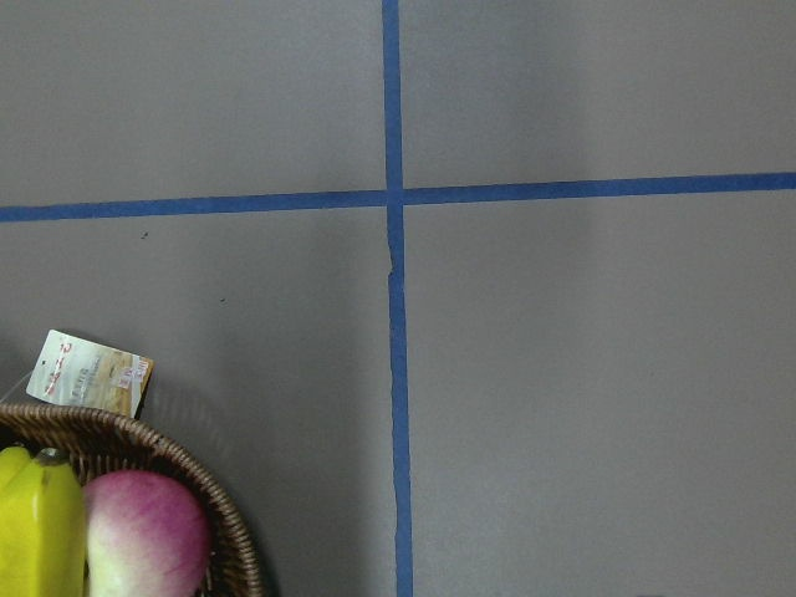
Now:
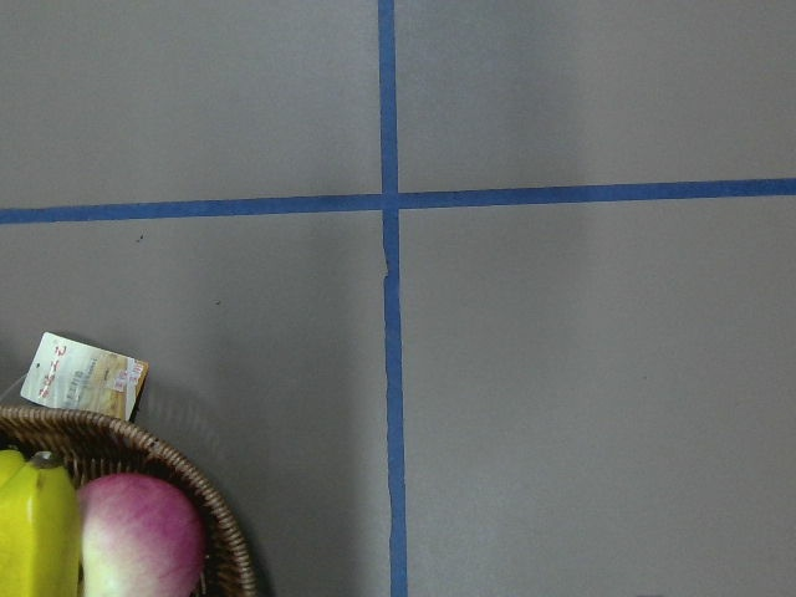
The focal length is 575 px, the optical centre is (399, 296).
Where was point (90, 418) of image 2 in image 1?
[95, 415]
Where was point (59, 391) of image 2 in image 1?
[64, 388]
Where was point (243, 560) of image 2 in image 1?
[248, 556]
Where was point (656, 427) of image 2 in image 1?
[662, 423]
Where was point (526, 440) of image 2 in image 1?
[532, 437]
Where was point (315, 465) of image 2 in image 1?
[320, 462]
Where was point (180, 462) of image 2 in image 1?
[186, 458]
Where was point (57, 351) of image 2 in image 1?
[63, 348]
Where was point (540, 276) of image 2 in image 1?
[545, 272]
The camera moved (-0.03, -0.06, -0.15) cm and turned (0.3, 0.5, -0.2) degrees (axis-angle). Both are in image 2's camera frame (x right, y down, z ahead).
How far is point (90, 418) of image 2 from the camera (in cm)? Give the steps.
Match in image 1: (95, 415)
Lens distortion: small
Corrected for the turn = (95, 415) rotated by (-0.3, -0.5, 0.2) degrees = (88, 418)
Parallax in x = 88 - 90 = -2 px, too small to triangulate
Depth by eye ≈ 31.8 cm
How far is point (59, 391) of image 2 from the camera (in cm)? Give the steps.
Match in image 1: (64, 388)
Lens distortion: small
Corrected for the turn = (64, 388) rotated by (-0.3, -0.5, 0.2) degrees = (57, 390)
Parallax in x = 57 - 59 = -2 px, too small to triangulate
Depth by eye ≈ 35.3 cm
